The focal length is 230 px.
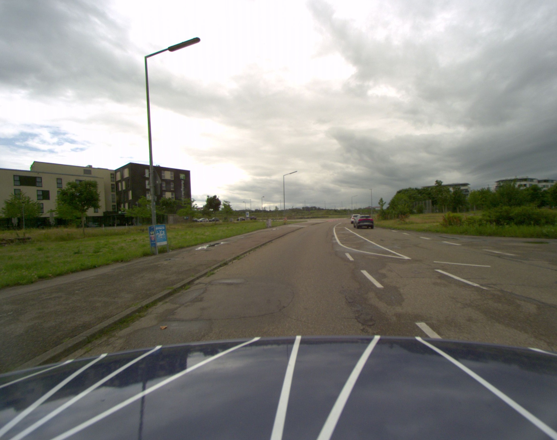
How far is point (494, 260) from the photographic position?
7579mm

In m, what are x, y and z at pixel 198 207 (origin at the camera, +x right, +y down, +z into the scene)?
(-16.76, -2.75, 51.73)

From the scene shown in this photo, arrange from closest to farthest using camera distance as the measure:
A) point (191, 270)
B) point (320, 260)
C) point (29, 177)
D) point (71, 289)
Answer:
point (71, 289), point (191, 270), point (320, 260), point (29, 177)

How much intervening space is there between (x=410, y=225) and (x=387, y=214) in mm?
10569

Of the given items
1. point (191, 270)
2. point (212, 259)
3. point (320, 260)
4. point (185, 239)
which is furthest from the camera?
point (185, 239)

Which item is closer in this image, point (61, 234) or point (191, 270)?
point (191, 270)

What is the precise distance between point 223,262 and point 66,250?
1096 cm

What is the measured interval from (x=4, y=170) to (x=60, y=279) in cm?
7156

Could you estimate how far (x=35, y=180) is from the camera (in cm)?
5818

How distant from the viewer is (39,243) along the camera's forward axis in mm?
18826

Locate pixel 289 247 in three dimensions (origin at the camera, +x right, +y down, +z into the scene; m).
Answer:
(0.68, 1.47, 12.57)

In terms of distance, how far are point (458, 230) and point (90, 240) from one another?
29.5 meters

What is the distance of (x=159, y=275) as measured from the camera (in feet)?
23.2

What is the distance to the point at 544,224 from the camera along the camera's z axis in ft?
44.4

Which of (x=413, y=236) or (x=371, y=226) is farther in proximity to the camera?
(x=371, y=226)

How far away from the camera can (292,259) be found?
904cm

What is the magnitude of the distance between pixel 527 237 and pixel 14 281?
2304cm

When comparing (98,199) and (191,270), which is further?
(98,199)

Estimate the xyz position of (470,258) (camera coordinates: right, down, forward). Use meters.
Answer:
(7.16, 1.43, 8.02)

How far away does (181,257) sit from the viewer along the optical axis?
1006 centimetres

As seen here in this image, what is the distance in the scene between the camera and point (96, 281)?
6782mm

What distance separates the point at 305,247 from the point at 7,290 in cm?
982

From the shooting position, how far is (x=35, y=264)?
9423 mm
